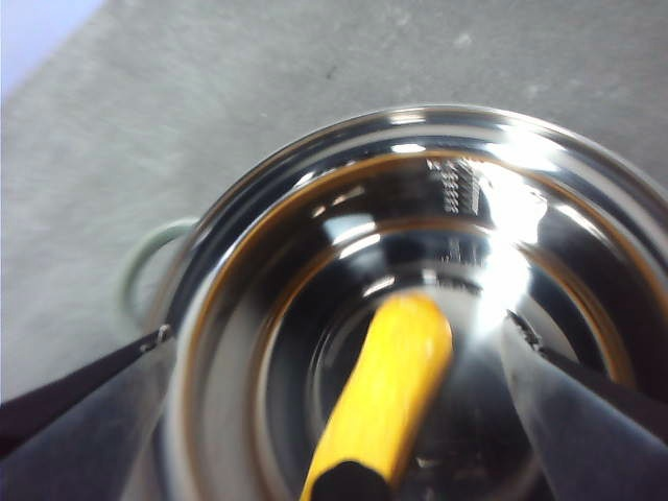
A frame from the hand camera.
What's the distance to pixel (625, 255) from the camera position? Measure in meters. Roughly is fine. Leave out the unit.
0.19
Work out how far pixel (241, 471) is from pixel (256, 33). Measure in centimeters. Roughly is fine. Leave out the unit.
41
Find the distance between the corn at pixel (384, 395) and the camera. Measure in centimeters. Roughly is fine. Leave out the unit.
22
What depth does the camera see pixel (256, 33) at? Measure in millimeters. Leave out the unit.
478
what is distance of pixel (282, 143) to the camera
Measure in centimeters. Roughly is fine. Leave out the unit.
41
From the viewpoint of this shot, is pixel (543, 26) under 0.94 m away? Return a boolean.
true
